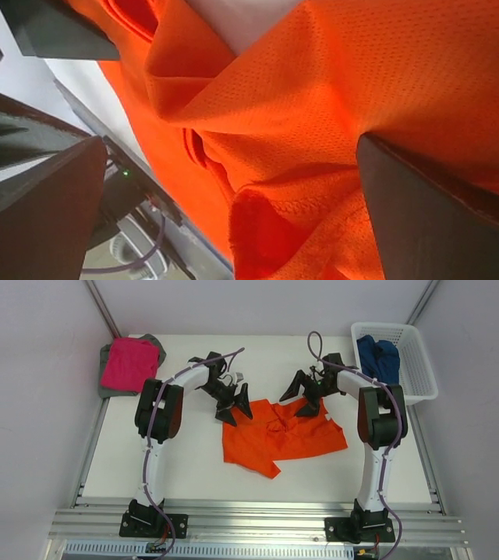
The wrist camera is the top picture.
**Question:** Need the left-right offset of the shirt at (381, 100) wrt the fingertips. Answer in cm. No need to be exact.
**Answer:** Right by 4 centimetres

